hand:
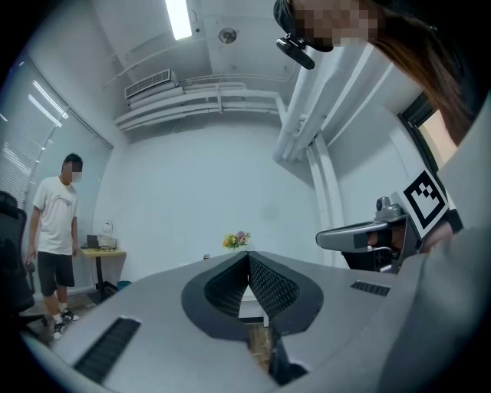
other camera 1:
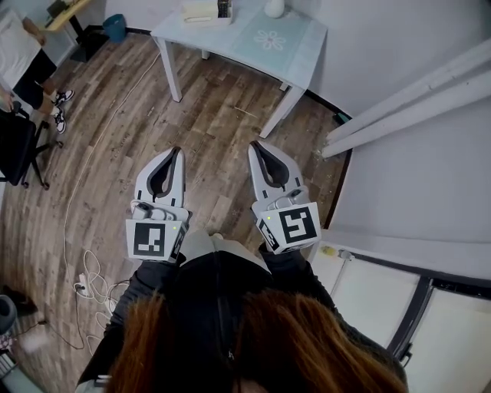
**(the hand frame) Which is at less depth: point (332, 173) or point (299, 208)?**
point (332, 173)

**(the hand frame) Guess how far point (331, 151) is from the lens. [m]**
1.10

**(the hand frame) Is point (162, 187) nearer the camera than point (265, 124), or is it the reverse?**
point (162, 187)

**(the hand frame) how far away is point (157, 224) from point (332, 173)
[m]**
1.96

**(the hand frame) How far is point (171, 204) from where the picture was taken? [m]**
1.29

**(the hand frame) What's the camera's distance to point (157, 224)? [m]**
1.21

